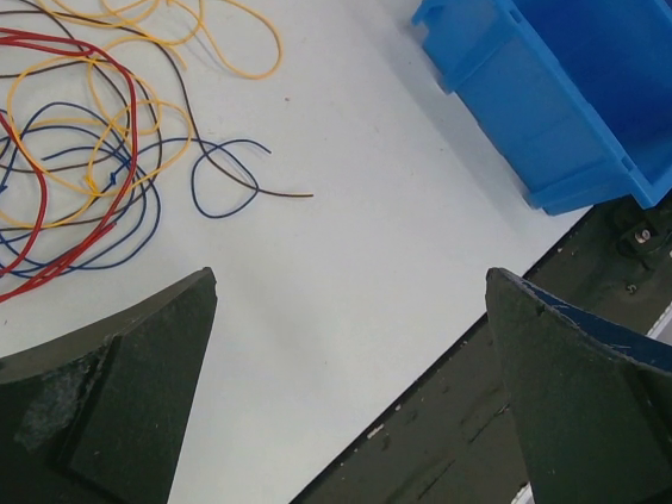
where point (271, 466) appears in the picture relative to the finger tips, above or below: below
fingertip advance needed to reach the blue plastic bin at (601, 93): 31.5 cm
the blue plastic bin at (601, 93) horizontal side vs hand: right
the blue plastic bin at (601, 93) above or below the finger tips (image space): above
